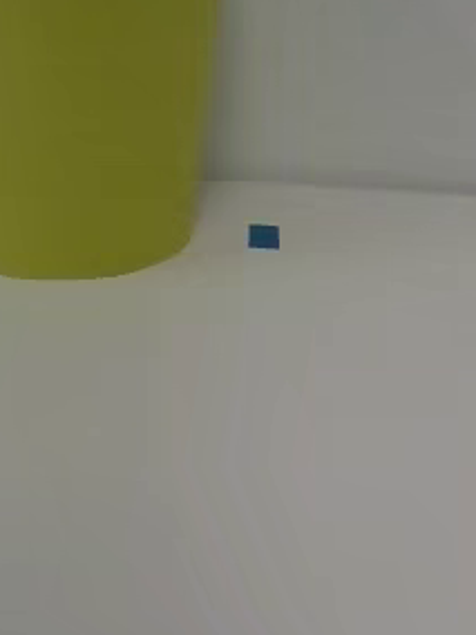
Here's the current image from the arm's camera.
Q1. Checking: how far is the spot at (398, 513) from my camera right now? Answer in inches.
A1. About 12.8 in.

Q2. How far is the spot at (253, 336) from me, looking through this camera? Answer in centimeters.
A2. About 44.5 cm.

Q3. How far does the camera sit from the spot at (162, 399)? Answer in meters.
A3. About 0.386 m.

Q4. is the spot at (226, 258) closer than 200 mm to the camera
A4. No.

